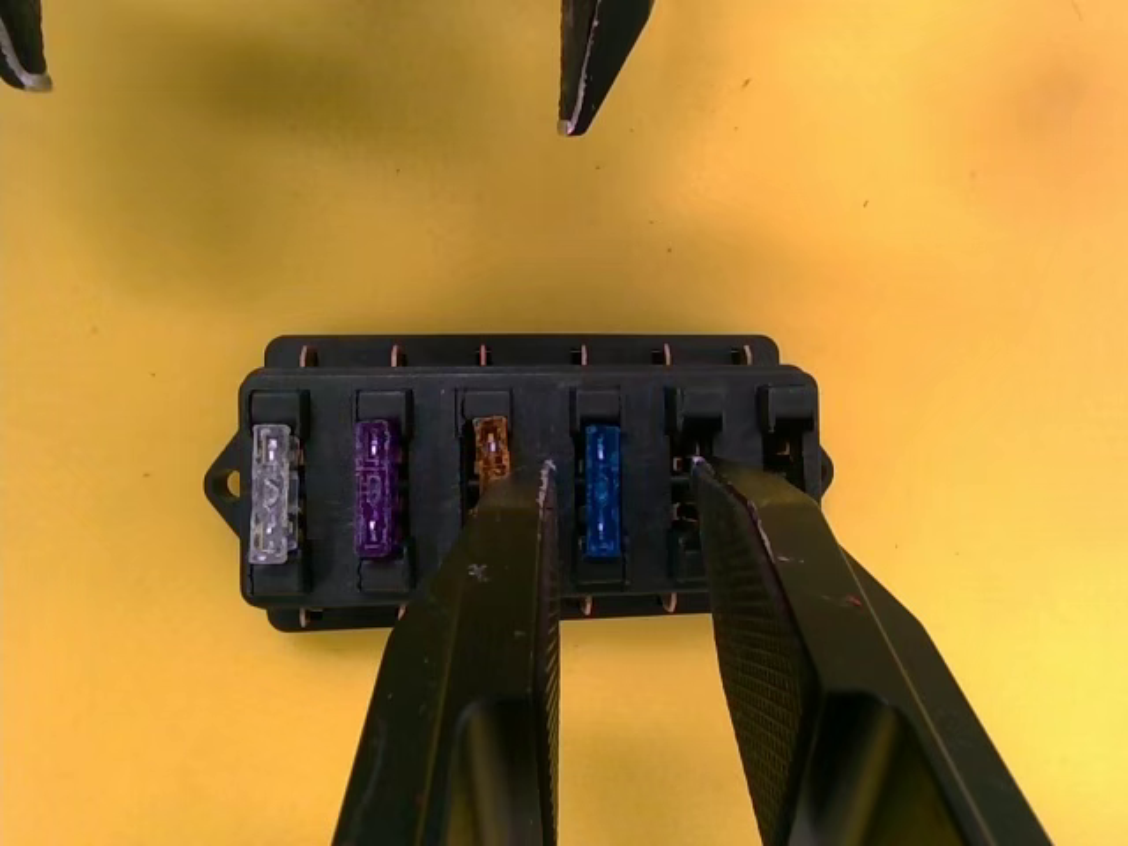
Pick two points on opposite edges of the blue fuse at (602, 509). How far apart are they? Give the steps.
True size ≈ 2.1 cm
Edge pixels: (602, 423), (602, 557)
Apparent size = 557 - 423 = 134 px
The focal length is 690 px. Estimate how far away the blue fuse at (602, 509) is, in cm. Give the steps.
Depth = focal length × true size / apparent size = 690 × 2.1 / 134 = 10.8 cm
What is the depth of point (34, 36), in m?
0.088
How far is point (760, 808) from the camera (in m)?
0.072
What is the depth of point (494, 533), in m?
0.081
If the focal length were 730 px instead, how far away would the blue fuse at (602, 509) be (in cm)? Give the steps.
Depth = focal length × true size / apparent size = 730 × 2.1 / 134 = 11.4 cm
